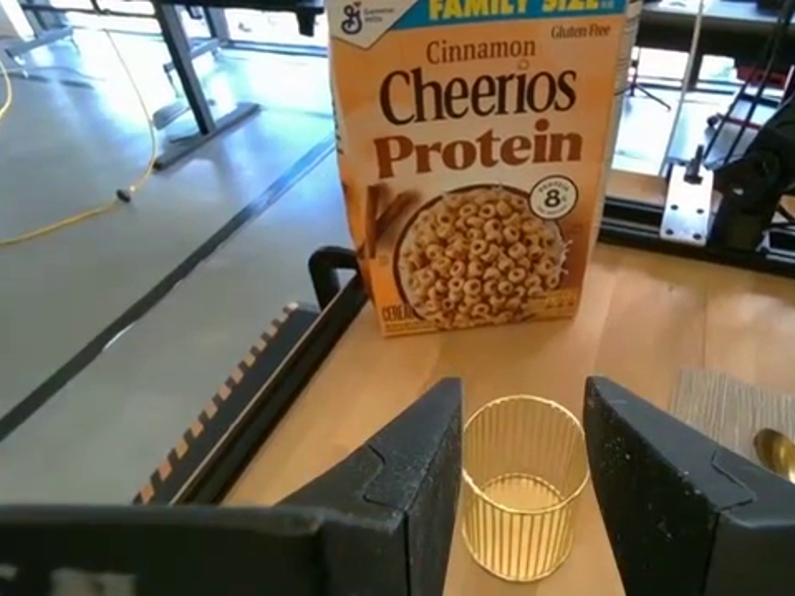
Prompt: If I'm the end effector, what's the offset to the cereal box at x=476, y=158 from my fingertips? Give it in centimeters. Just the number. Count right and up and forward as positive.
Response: (-0.8, 1.8, 34.9)

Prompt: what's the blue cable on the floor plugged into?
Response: the cable is yellow, not blue

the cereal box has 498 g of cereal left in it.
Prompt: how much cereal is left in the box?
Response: 498 g

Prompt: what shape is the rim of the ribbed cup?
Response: round

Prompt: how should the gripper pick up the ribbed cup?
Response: close gently on its sides and keep it upright so it doesn't get crushed or tipped.

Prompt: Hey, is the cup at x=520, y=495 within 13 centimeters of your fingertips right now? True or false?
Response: False

